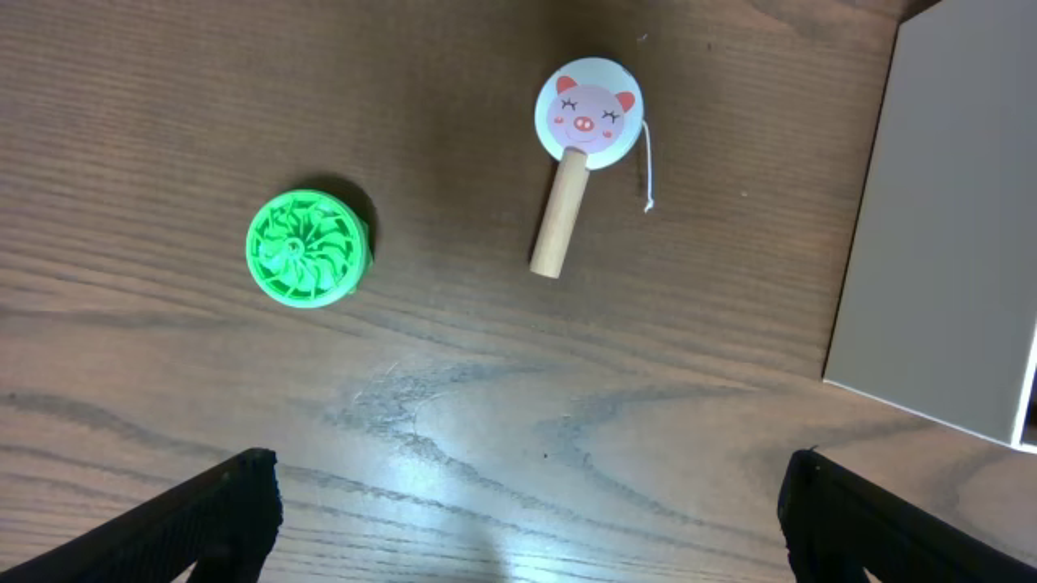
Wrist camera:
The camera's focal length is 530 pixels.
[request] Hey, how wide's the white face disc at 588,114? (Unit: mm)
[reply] 48 mm
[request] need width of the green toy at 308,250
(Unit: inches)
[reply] 2.1 in
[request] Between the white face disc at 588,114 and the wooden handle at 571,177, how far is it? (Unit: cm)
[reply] 3.0 cm
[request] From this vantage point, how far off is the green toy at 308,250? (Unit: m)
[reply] 0.228 m
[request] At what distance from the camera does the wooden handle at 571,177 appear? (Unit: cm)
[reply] 23.9 cm
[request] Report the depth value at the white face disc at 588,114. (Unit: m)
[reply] 0.238 m
